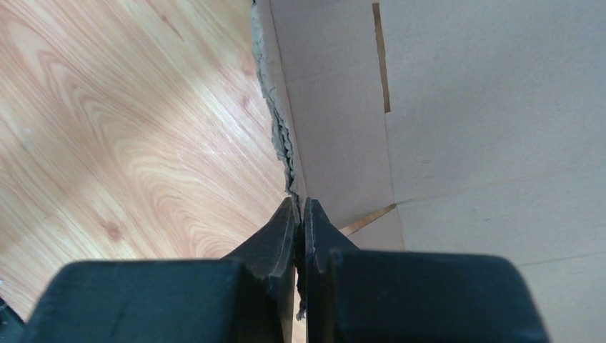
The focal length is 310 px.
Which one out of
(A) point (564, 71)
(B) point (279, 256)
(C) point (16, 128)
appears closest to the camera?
(B) point (279, 256)

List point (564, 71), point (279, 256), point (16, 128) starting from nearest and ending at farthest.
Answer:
point (279, 256), point (564, 71), point (16, 128)

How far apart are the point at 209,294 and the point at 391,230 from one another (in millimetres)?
196

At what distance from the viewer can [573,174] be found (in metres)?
0.195

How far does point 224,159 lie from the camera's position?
215 millimetres

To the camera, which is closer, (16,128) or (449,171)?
(449,171)

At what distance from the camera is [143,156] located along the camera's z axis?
0.219m

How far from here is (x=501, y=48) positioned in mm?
184

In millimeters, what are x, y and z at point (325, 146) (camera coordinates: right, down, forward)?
(17, -16, 204)

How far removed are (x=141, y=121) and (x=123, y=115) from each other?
1.3 cm

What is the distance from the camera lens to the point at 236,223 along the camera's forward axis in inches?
8.77

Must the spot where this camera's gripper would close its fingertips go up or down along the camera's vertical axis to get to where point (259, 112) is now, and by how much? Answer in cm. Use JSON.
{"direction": "up", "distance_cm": 5.7}

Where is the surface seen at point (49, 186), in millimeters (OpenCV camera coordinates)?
(-187, 13, 227)

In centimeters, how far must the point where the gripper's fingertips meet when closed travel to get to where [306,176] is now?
6.3

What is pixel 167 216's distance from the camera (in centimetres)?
22.5

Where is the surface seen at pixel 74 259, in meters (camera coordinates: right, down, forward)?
(-0.175, 0.069, 0.236)

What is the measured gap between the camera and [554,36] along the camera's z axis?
0.181 m

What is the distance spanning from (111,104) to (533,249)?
0.308 metres

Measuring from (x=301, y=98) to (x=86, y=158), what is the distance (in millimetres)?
163

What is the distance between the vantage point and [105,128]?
217 millimetres

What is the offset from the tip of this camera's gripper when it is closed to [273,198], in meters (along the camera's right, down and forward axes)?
(-0.013, 0.002, 0.068)

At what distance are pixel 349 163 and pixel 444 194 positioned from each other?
6.6 centimetres

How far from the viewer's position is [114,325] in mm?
30

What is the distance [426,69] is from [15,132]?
0.290 metres

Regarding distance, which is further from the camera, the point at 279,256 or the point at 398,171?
the point at 398,171

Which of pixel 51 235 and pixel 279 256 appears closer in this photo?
pixel 279 256

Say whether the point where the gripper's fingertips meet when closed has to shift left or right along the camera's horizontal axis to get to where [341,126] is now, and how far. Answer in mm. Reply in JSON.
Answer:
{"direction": "right", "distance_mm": 33}
